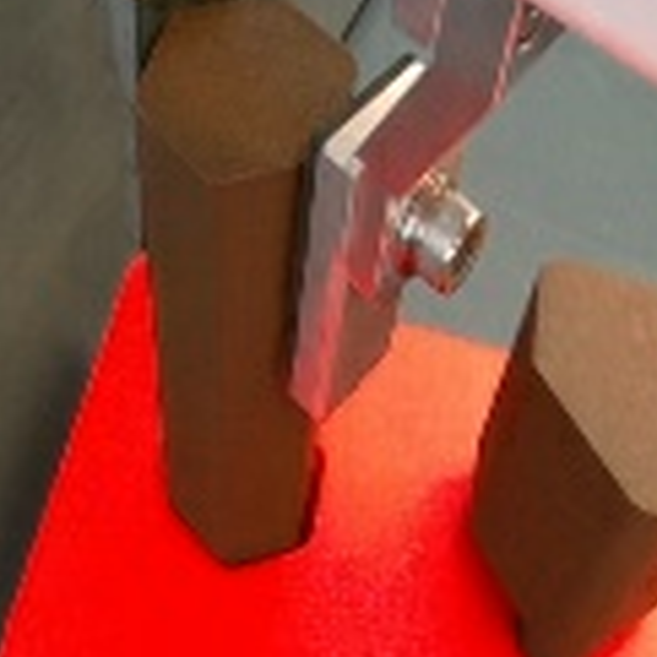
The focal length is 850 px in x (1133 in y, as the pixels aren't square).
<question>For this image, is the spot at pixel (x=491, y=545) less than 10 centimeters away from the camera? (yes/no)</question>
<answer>no</answer>
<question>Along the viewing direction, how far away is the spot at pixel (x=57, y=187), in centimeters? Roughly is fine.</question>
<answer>~23 centimeters</answer>
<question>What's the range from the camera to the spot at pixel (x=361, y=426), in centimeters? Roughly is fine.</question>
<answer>~20 centimeters</answer>
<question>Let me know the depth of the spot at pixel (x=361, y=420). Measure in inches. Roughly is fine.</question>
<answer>~8 inches</answer>
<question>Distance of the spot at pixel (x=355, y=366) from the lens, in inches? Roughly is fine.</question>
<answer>~5 inches</answer>
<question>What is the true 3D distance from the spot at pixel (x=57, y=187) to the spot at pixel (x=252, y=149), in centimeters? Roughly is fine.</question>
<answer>~13 centimeters</answer>
